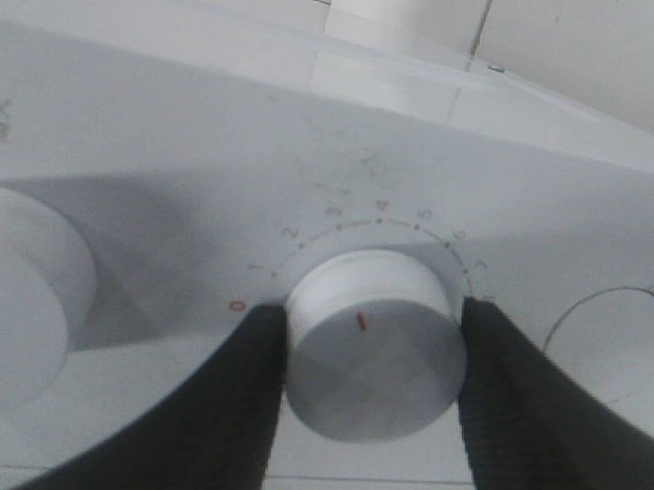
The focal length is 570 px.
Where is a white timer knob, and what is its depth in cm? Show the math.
Pixel: (371, 351)
Opposite edges: (375, 249), (375, 441)
Size in the image = 441 - 249 = 192 px
Actual size ≈ 3.8 cm
Depth = focal length * actual size / size in the image = 570 * 3.8 / 192 = 11.3 cm
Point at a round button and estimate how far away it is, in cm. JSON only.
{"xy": [610, 346], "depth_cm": 14.4}
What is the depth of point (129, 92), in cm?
10.0
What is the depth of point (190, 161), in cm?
10.6
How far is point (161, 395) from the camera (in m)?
0.125
